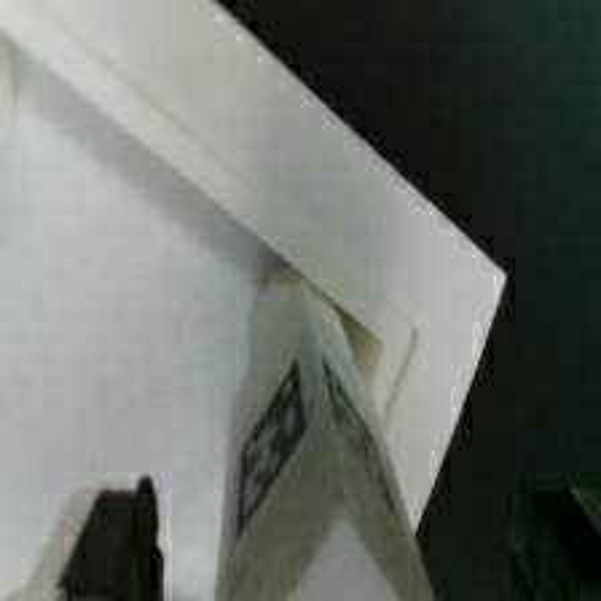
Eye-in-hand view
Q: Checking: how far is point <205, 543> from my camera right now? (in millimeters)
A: 168mm
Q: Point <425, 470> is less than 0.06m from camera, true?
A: No
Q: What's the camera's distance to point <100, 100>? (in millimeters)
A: 112mm
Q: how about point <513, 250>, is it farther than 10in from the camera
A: No
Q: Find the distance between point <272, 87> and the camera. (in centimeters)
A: 11.6cm
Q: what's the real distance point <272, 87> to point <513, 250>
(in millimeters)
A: 101mm
